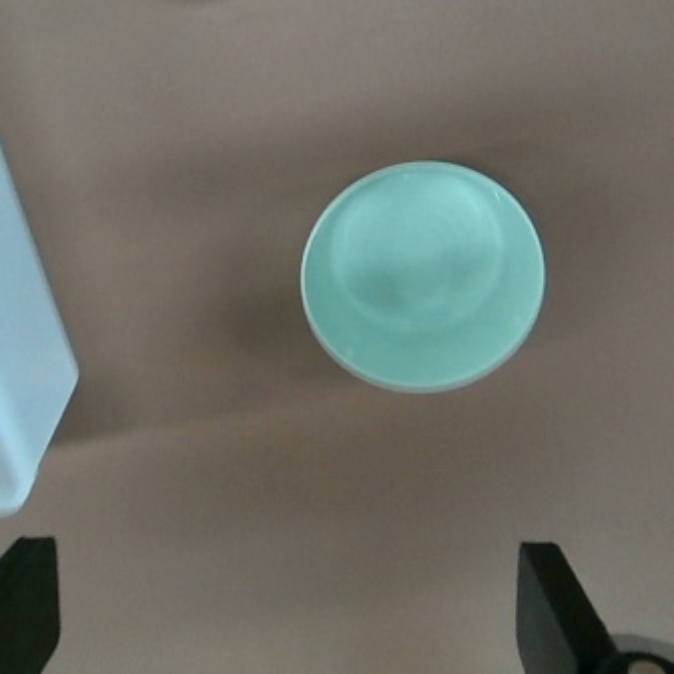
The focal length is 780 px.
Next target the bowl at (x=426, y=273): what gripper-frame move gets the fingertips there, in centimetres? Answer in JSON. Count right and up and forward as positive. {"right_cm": 5.7, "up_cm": 3.1, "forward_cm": 27.0}
